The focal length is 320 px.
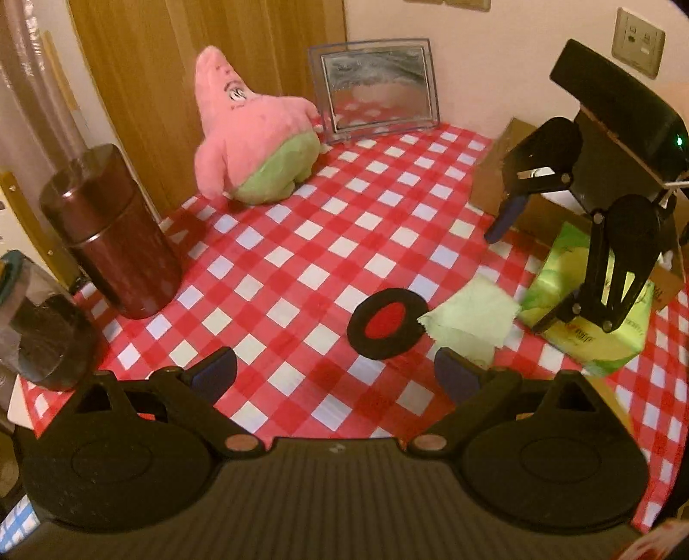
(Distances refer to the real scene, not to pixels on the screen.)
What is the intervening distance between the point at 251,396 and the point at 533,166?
0.314 meters

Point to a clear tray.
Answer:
(375,91)

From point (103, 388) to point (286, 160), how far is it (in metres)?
0.369

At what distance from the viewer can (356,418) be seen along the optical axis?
0.857 ft

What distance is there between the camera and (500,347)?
279 millimetres

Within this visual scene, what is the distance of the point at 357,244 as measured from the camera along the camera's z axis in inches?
14.99

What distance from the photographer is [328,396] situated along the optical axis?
0.906 feet

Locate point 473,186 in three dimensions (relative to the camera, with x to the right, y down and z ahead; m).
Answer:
(0.179, -0.111, 0.379)

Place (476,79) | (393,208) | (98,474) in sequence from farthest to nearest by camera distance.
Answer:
(476,79), (393,208), (98,474)

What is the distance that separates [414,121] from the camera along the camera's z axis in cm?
51.8

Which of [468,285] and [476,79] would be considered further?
[476,79]

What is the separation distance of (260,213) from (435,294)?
254mm

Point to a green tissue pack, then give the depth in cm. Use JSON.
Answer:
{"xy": [590, 347], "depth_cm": 22.5}

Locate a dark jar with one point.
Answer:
(38, 319)

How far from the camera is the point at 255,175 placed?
38.4 cm

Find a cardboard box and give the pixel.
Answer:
[495, 174]

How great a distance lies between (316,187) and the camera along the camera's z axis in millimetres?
452

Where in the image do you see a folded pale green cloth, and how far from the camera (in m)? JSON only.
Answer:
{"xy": [472, 321], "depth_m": 0.294}

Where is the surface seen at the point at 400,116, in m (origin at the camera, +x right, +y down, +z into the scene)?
(0.115, -0.274, 0.512)

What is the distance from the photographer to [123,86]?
29.9 centimetres

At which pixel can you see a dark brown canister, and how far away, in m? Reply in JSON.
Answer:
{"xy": [111, 233], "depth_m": 0.263}

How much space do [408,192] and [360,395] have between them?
0.928 ft

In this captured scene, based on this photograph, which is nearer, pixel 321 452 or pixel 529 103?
pixel 321 452
